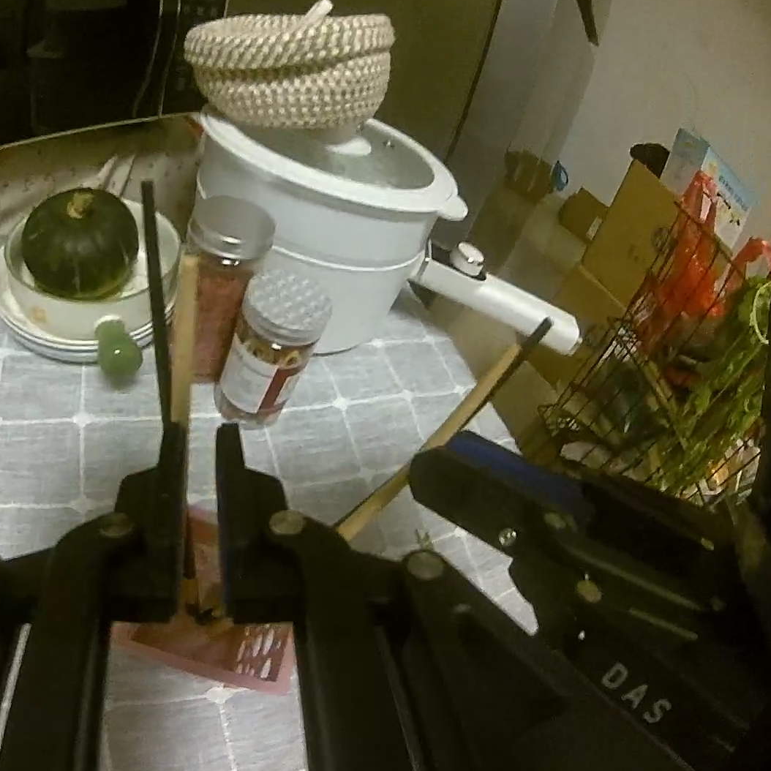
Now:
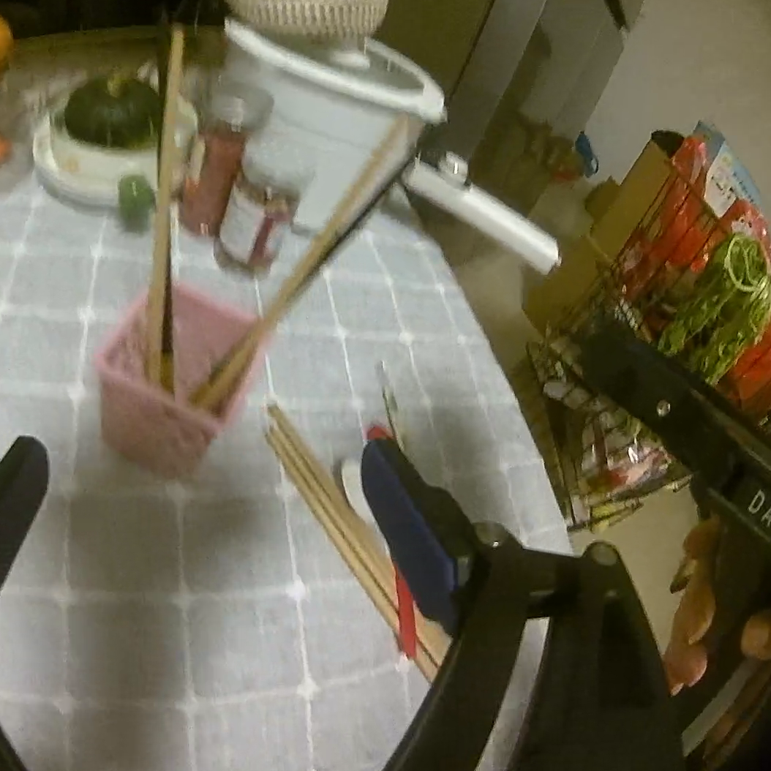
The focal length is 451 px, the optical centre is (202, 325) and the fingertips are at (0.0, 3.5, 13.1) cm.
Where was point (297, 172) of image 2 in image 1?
[309, 313]
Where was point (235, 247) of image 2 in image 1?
[243, 404]
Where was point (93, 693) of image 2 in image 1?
out of view
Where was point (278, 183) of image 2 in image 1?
[288, 333]
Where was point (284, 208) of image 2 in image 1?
[297, 358]
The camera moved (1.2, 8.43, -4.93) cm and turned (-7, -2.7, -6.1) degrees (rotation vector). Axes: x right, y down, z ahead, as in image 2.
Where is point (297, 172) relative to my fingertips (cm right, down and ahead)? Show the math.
In image 1: (309, 313)
Lens distortion: too large to triangulate
Estimated depth ≈ 32.1 cm
Right of the camera ≈ 7.1 cm
Down from the camera ≈ -11.5 cm
Offset = (right, down, depth) − fingertips = (7.1, -11.5, 32.1) − (0.0, 3.5, 13.1) = (7.1, -15.0, 19.0) cm
Would the fingertips close on that exact spot? no
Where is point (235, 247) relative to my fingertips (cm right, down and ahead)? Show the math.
In image 1: (243, 404)
Lens distortion: small
With the camera's turn undone = (243, 404) rotated by (7, 2.7, 6.1) degrees = (258, 353)
Disparity in y = 353 − 247 = 106 px
Pixels from centre = 353 − 325 = 28 px
Depth = (focal length × move down − pixels from centre × move ahead) ÷ disparity = (451 × 8.43 − 28 × (-4.93)) ÷ 106 = (3801.93 − (-138.04)) ÷ 106 = 3939.97 ÷ 106 = 37.2 cm
Right of the camera = (x − centre x) × depth ÷ focal length = (235 − 202) × 37.2 ÷ 451 = 2.7 cm
Down from the camera = (y − centre y) × depth ÷ focal length = (247 − 325) × 37.2 ÷ 451 = -6.4 cm
Offset = (right, down, depth) − fingertips = (2.7, -6.4, 37.2) − (0.0, 3.5, 13.1) = (2.7, -9.9, 24.1) cm
Would the fingertips close on that exact spot? no
